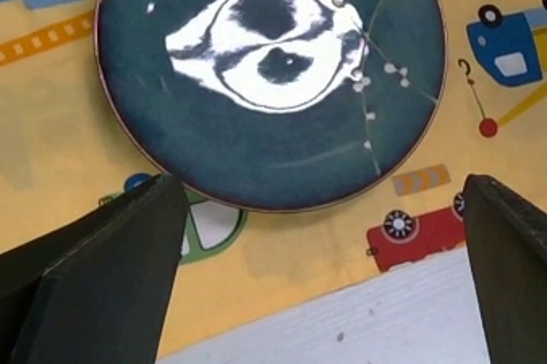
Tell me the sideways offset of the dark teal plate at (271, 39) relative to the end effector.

4.0 centimetres left

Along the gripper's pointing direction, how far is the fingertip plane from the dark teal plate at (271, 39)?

21.0 centimetres

